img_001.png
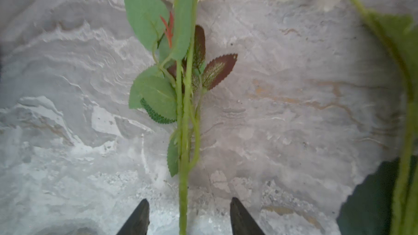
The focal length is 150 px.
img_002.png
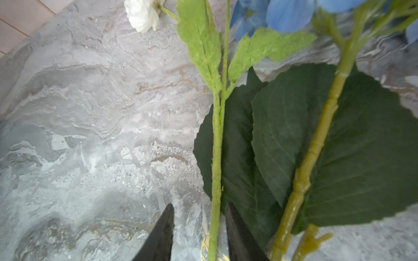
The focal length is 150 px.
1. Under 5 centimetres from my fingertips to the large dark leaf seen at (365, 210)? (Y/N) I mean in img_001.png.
N
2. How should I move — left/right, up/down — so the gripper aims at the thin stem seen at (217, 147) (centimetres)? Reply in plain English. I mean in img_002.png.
The planar move that aligns the end effector with the thin stem seen at (217, 147) is 1.6 centimetres right and 2.1 centimetres up.
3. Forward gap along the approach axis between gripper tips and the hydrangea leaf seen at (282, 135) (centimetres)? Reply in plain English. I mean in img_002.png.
The axial distance from the jaws to the hydrangea leaf seen at (282, 135) is 2.7 centimetres.
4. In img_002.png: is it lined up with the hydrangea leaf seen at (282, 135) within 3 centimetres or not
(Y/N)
N
